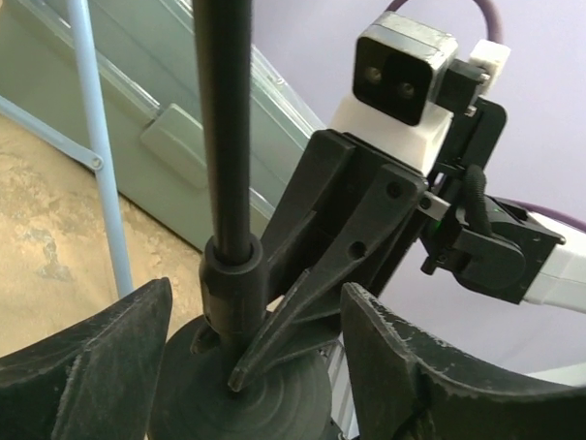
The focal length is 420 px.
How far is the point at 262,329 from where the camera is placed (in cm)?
18.2

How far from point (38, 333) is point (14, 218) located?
4.23 inches

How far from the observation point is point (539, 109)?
610 mm

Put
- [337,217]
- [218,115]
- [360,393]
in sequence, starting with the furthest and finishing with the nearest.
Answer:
[337,217], [360,393], [218,115]

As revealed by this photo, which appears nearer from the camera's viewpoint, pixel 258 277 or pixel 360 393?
pixel 360 393

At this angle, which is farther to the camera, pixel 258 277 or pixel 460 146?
pixel 460 146

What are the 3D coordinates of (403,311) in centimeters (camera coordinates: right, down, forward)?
(18.1, 15.1, 69.7)

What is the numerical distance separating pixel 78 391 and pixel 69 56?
0.396m

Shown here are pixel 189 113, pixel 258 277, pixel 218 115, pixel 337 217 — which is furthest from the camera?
pixel 189 113

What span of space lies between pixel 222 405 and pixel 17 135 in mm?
358

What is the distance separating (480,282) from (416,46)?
0.173m

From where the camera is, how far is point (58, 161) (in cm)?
43.5

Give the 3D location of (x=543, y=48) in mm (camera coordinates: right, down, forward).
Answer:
(353, -241, 599)

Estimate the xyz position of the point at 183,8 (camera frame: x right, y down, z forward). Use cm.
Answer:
(-10.7, -20.5, 39.9)

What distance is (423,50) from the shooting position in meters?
0.192

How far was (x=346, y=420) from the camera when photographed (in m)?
0.582

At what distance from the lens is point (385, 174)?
19.9cm

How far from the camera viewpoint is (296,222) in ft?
0.675

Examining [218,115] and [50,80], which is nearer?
[218,115]

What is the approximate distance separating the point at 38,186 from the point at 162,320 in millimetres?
330

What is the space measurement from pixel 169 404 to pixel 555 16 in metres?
0.684

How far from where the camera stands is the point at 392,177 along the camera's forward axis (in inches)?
7.79

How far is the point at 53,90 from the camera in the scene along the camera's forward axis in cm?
40.1
